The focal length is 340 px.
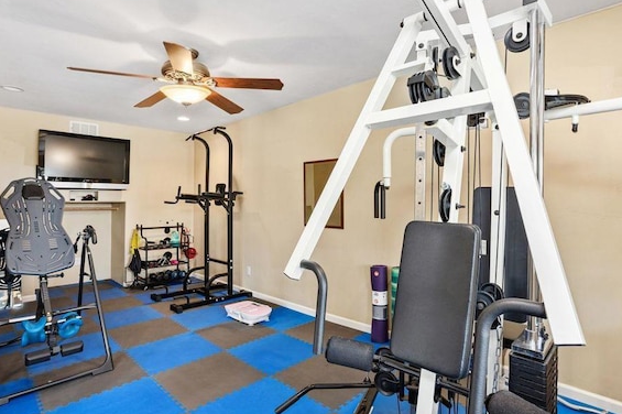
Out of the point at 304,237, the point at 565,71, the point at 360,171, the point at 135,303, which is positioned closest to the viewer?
the point at 304,237

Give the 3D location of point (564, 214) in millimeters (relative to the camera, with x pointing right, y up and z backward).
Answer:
(1810, -52, -2416)

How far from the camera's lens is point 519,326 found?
8.88ft

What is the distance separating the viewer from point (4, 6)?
227cm

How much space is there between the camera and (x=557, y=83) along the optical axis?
8.08ft

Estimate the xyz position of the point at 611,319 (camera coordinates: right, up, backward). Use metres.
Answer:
(1.99, -0.75, -2.22)

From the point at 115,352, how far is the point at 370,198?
2842mm

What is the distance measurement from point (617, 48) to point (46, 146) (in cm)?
626

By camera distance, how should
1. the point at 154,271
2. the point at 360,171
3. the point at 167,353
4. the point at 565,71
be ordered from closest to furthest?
the point at 565,71 < the point at 167,353 < the point at 360,171 < the point at 154,271

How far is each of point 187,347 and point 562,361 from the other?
3.09 m

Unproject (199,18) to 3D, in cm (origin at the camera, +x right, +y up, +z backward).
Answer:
(-77, 130, -239)

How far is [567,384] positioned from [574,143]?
67.1 inches

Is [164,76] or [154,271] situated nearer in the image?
[164,76]

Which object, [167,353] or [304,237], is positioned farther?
[167,353]

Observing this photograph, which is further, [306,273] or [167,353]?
[306,273]

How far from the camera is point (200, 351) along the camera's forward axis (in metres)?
3.12

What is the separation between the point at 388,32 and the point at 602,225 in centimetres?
202

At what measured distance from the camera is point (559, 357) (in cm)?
241

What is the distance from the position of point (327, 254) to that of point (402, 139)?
1.58 meters

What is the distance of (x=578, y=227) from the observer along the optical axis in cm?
236

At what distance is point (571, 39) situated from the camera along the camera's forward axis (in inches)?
94.6

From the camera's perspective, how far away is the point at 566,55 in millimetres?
2425

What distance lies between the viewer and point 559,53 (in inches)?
96.3
